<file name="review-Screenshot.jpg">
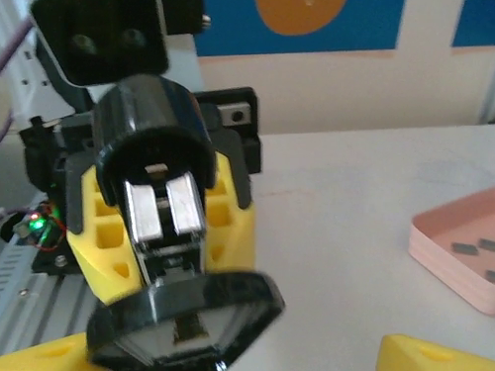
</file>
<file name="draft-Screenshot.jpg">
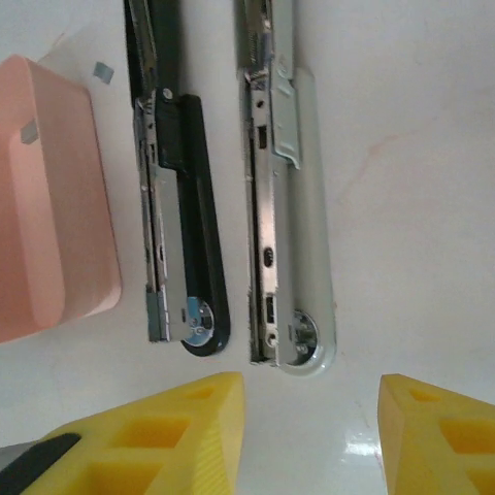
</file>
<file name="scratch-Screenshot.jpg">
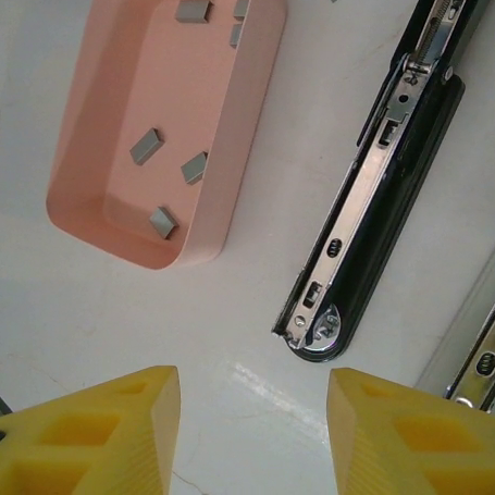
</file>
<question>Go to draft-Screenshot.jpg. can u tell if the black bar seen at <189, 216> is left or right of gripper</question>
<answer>Left.</answer>
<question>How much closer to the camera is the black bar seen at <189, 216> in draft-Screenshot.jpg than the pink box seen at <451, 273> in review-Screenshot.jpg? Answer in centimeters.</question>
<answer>16.9 cm.</answer>
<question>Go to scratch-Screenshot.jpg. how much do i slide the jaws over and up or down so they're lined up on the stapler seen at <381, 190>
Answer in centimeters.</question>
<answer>Right 5.6 cm, up 0.5 cm.</answer>
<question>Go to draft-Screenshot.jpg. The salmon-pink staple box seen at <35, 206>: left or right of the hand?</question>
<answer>Left.</answer>
